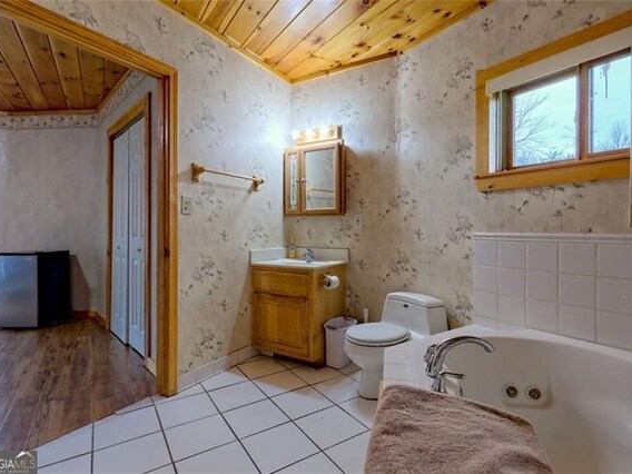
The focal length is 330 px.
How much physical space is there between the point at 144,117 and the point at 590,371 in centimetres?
305

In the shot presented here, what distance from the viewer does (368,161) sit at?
249 centimetres

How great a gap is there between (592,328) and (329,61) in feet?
7.90

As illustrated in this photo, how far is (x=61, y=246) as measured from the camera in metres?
3.78

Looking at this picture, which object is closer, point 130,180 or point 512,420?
point 512,420

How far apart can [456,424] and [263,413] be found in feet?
4.03

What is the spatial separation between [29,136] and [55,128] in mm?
291

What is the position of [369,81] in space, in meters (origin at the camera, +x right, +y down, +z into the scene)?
(0.41, -1.19, 2.48)

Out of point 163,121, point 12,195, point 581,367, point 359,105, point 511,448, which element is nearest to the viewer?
point 511,448

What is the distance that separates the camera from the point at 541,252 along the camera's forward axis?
1.61 m

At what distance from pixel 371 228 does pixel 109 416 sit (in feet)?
6.40

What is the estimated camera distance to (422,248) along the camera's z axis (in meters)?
2.19

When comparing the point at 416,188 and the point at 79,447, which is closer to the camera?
the point at 79,447

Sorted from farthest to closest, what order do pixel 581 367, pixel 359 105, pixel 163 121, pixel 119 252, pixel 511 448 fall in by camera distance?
1. pixel 119 252
2. pixel 359 105
3. pixel 163 121
4. pixel 581 367
5. pixel 511 448

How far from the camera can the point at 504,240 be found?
1.75m

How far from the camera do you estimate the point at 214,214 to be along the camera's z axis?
225 centimetres

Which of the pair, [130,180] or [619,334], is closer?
[619,334]

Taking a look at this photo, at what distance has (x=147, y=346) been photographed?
92.9 inches

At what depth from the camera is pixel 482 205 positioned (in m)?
1.88

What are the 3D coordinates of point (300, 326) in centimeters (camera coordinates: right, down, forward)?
(-10, 63, 231)

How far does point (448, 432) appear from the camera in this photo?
0.80 meters

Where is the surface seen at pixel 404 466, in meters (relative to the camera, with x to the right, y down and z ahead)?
(0.20, 0.51, 0.72)

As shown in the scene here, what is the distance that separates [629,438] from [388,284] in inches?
55.9
